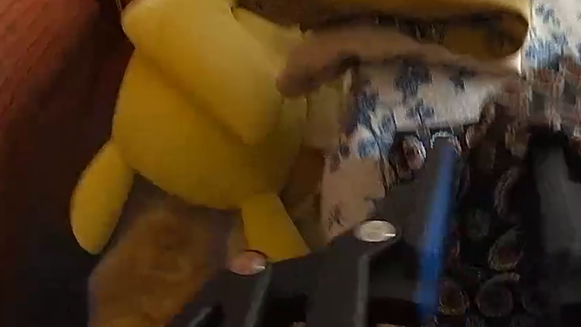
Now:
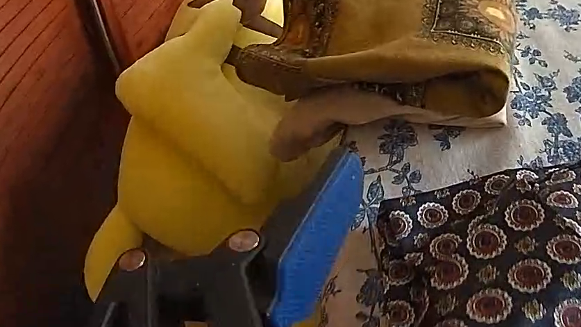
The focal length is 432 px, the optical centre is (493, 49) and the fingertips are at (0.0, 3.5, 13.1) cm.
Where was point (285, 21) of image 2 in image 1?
out of view
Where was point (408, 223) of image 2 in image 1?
[422, 153]
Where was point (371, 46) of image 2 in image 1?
out of view
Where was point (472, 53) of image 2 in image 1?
out of view
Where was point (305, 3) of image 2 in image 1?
out of view
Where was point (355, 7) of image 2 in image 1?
out of view
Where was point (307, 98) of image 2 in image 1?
[323, 30]
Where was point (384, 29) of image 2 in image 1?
out of view
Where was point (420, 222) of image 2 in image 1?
[433, 154]
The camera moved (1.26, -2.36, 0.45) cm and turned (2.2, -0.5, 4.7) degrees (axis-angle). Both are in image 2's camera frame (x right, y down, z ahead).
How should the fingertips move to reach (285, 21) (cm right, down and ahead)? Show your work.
Same point in image 1: out of view, so can't triangulate
Depth by eye ≈ 28.6 cm
Right of the camera ≈ -15.0 cm
Down from the camera ≈ -2.0 cm
Offset = (right, down, depth) - fingertips = (-15.0, -2.0, 28.6) - (0.0, 3.5, 13.1) = (-15.0, -5.5, 15.5) cm
Between the fingers? no
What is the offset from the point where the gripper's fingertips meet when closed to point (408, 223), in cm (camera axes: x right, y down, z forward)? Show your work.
Same point in image 1: (422, 153)
Lens distortion: too large to triangulate
Depth by eye ≈ 18.8 cm
Right of the camera ≈ -4.0 cm
Down from the camera ≈ 8.1 cm
Offset = (right, down, depth) - fingertips = (-4.0, 8.1, 18.8) - (0.0, 3.5, 13.1) = (-4.0, 4.6, 5.7) cm
Between the fingers? no
